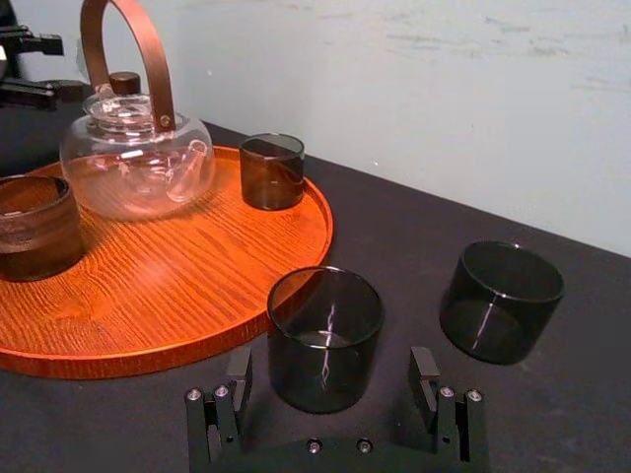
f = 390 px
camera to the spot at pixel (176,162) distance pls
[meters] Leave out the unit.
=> 0.352
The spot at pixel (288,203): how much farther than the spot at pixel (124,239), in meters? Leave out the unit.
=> 0.059
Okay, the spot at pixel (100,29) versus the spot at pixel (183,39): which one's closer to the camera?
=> spot at pixel (100,29)
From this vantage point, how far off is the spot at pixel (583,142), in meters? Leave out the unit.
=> 0.376
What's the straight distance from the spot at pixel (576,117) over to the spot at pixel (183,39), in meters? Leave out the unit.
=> 0.549
